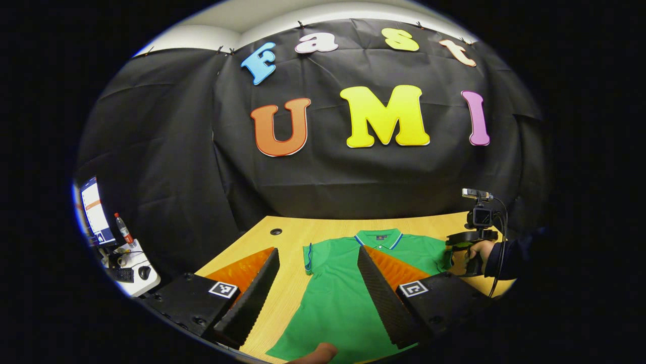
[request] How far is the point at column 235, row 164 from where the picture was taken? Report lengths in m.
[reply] Approx. 0.756 metres
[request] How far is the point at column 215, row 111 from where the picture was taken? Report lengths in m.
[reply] Approx. 0.698 metres
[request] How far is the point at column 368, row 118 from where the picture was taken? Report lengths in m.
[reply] Approx. 0.579 metres
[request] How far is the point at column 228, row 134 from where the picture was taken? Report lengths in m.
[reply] Approx. 0.725 metres
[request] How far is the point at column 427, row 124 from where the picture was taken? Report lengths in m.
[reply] Approx. 0.514 metres
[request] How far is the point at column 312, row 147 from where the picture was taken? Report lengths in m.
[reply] Approx. 0.676 metres
